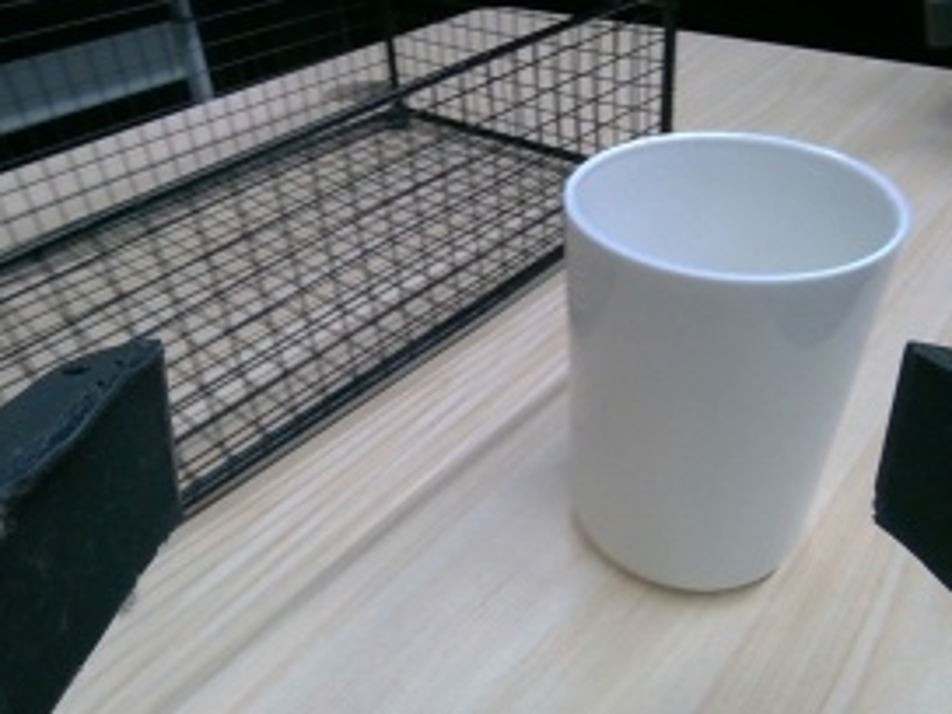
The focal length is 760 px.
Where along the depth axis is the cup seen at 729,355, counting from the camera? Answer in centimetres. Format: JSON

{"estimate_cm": 14.9}

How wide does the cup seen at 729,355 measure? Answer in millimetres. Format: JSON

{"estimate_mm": 61}

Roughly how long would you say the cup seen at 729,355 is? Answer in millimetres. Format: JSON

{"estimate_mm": 116}

